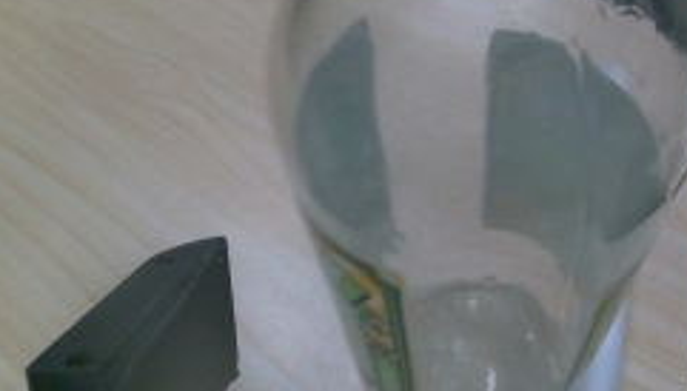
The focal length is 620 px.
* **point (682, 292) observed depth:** 184mm
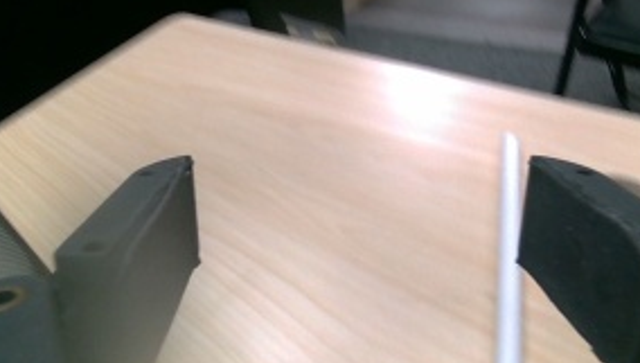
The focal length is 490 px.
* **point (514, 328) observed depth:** 251mm
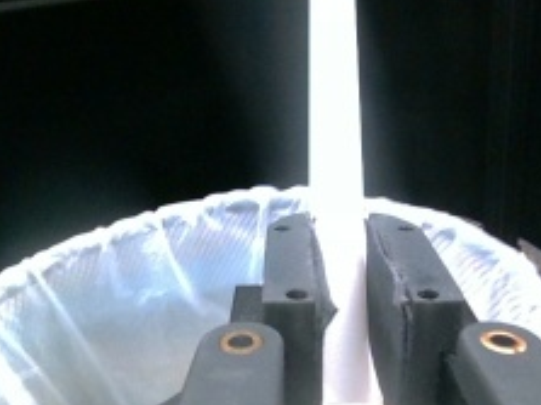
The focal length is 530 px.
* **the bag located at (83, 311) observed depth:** 273mm
